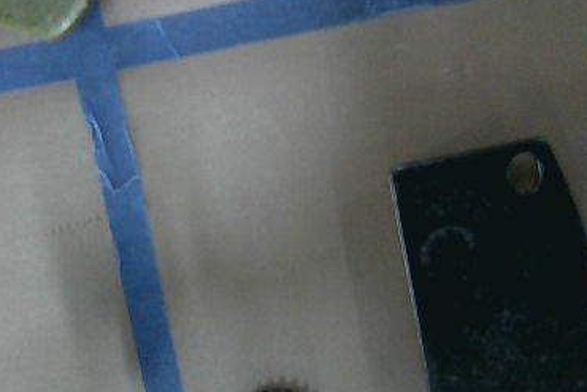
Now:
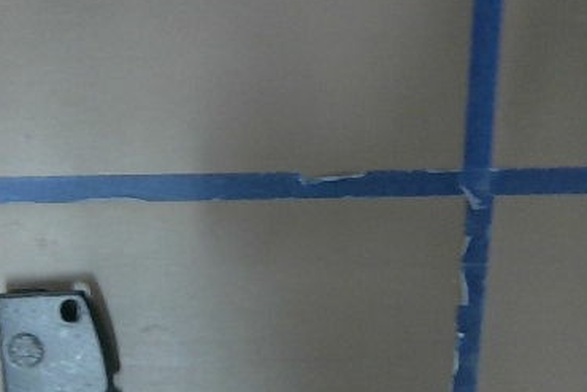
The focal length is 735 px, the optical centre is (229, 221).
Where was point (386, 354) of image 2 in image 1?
out of view
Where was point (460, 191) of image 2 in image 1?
out of view
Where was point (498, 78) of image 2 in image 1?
out of view
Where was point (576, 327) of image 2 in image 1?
out of view
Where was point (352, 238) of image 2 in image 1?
out of view
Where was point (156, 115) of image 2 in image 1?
out of view
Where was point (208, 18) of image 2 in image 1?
out of view
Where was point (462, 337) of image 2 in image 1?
out of view
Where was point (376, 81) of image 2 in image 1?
out of view
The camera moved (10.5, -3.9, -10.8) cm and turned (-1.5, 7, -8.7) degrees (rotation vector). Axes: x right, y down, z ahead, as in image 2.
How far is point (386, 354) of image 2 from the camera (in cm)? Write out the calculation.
In image 1: out of view, so can't triangulate
Depth by eye ≈ 28.3 cm
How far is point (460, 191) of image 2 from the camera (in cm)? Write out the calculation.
In image 1: out of view, so can't triangulate
Depth by eye ≈ 26.6 cm
